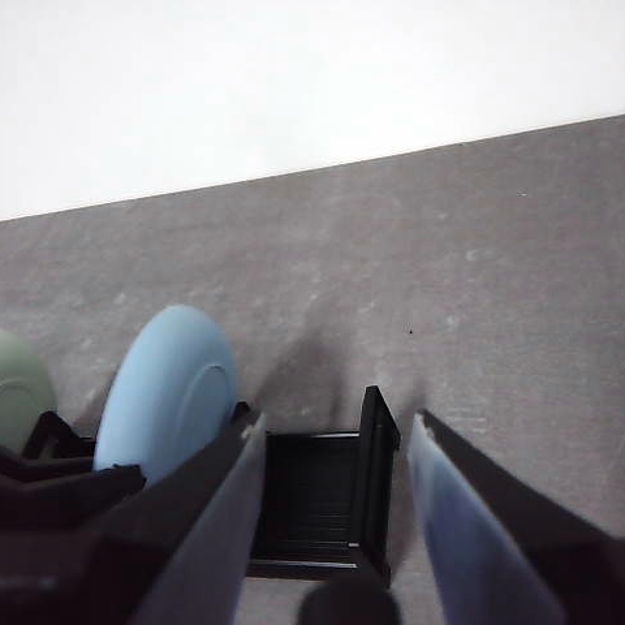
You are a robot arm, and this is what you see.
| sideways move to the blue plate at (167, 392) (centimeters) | left 10 |
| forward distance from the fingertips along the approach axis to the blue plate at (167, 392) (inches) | 8 |
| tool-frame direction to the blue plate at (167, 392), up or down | down |
